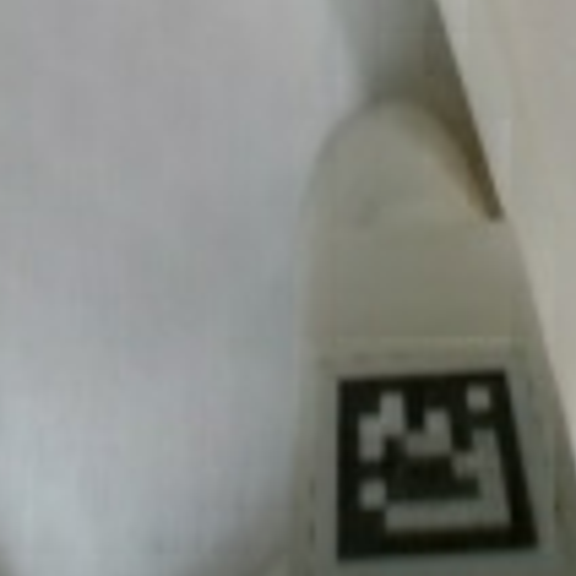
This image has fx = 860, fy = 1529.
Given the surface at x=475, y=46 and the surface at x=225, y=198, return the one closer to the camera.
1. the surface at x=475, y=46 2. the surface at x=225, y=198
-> 1
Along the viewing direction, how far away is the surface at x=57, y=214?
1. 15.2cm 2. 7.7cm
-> 1
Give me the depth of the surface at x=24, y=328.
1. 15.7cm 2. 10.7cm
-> 1
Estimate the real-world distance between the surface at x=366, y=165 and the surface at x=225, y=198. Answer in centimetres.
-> 2.7cm
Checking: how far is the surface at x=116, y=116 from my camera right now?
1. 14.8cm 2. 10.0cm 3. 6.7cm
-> 1
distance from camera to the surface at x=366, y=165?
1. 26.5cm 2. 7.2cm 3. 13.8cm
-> 3
